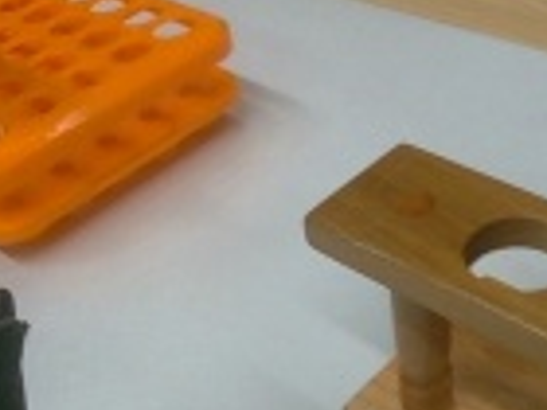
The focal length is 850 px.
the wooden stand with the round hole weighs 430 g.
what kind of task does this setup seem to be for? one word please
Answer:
racking
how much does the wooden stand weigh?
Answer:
the wooden stand weighs 430 g.
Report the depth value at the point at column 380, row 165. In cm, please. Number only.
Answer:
19.7
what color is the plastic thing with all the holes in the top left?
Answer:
it's bright orange.
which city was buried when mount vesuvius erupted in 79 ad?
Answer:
pompeii was buried by the eruption, along with nearby towns like herculaneum.
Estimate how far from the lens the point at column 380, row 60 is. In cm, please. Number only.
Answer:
40.5
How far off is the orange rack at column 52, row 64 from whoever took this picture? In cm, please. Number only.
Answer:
36.1
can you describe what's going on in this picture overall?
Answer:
a plastic rack full of holes sits at the upper left, and part of a wooden stand with a round hole is at the lower right. they're both on a pale surface, with a strip of light wood in the top right corner. a bit of something dark pokes in at the lower left edge.
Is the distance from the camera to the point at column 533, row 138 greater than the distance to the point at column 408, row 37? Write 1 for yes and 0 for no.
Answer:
0
